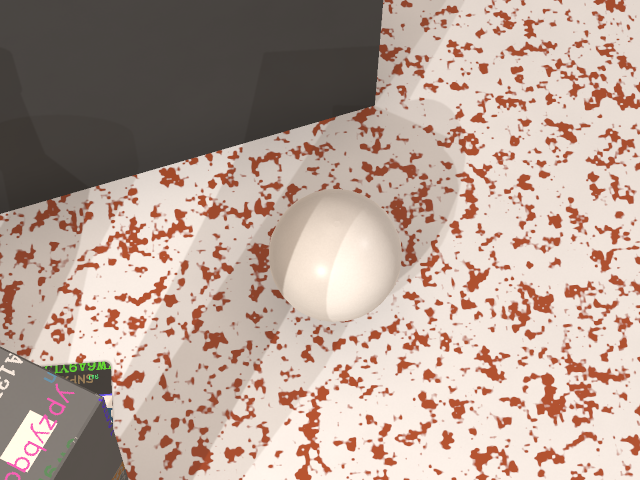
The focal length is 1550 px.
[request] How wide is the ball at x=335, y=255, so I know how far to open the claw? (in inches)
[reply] 2.2 inches.
